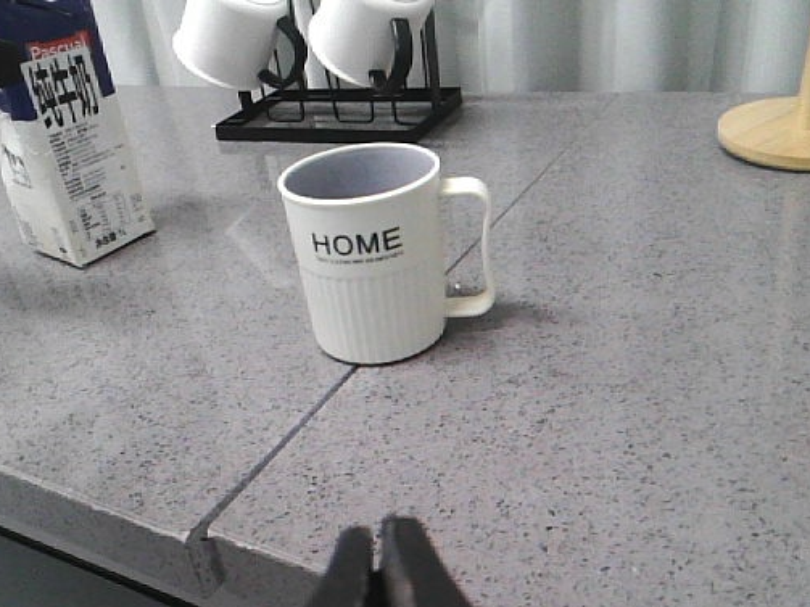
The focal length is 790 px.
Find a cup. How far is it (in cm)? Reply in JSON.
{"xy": [366, 260], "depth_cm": 38.4}
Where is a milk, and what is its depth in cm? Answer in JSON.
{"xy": [65, 153], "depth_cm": 54.6}
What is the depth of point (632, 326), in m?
0.424
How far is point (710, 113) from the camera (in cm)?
67.5
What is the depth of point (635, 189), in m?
0.569
